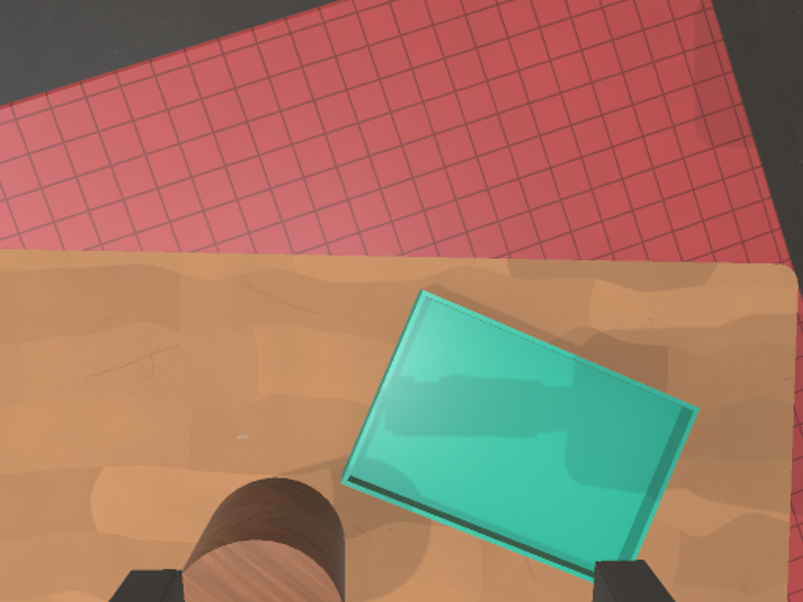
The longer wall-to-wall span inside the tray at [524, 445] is 4.3 inches.
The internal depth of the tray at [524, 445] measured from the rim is 0.3 inches.
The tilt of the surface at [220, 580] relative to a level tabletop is 0°.
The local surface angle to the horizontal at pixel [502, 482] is 0°.
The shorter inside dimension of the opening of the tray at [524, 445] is 2.8 inches.
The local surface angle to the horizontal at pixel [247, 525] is 90°.
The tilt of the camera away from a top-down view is 5°.
